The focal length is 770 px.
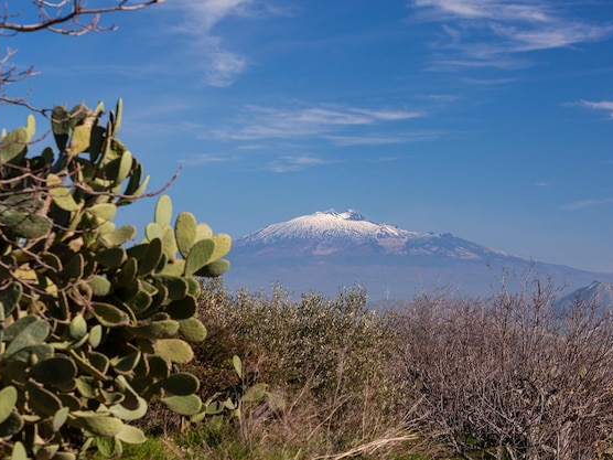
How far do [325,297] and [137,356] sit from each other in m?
9.79

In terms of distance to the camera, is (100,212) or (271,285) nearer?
(100,212)

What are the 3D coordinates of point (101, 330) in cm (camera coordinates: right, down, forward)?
(-139, 68, 528)

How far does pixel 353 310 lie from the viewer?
14.4 m

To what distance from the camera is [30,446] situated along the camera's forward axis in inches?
208

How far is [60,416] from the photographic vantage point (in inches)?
196

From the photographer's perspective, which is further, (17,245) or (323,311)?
(323,311)

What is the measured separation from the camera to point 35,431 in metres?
5.26

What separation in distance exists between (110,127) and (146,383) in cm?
186

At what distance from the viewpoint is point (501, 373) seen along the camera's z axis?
38.3ft

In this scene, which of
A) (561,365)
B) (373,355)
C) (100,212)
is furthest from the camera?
(373,355)

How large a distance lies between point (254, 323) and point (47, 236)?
312 inches

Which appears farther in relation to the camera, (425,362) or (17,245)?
(425,362)

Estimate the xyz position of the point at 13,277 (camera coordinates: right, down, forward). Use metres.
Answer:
(-1.74, 0.28, 4.61)

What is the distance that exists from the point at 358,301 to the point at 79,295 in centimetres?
1040

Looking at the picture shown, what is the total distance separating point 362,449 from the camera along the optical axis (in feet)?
25.8

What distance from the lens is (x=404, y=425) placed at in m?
9.94

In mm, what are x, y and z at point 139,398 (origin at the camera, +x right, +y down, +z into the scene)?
(-1201, 1213, 5582)

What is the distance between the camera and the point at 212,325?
9.93 metres

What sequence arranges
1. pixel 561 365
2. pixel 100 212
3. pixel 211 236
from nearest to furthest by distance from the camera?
pixel 100 212, pixel 211 236, pixel 561 365

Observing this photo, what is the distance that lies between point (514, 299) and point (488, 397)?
161cm

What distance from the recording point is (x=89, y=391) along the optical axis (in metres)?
5.20

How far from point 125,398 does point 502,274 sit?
812 cm
